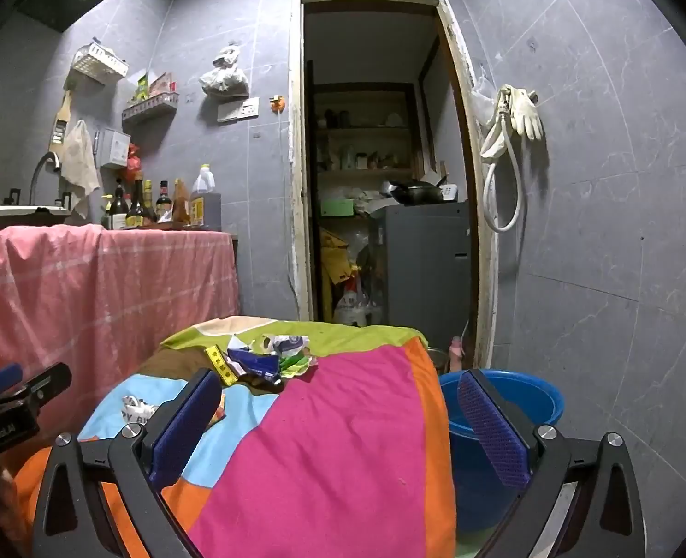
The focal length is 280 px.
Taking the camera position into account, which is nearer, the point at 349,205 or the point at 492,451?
the point at 492,451

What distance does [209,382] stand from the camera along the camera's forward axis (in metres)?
0.095

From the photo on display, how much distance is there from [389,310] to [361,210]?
976mm

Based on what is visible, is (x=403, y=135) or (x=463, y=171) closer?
(x=463, y=171)

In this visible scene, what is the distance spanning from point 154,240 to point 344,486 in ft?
1.750

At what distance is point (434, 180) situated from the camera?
74.86 inches

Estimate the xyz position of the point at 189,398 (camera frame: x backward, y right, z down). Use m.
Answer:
(-0.082, -0.053, 0.041)

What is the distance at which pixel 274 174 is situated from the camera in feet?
3.070

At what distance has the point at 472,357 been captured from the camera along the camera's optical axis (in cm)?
108.1

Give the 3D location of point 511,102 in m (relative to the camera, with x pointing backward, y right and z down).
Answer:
(-0.683, 0.565, -0.591)

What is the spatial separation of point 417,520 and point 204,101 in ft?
4.324

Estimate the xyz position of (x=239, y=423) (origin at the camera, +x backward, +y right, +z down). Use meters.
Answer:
(-0.246, -0.104, 0.145)

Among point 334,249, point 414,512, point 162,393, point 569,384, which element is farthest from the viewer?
point 334,249

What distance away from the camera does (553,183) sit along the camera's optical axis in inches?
26.34

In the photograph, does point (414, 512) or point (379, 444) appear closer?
point (414, 512)

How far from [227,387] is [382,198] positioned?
6.760ft

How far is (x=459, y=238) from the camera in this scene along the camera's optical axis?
1332 millimetres

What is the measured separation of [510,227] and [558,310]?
331 millimetres

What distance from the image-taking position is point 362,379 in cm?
36.0

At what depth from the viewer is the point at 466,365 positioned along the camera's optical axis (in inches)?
44.85

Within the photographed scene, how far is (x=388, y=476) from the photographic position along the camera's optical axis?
0.200 meters

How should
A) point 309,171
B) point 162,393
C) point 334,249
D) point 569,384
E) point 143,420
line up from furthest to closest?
point 334,249 > point 309,171 > point 569,384 > point 162,393 > point 143,420

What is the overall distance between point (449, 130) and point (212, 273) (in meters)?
1.618
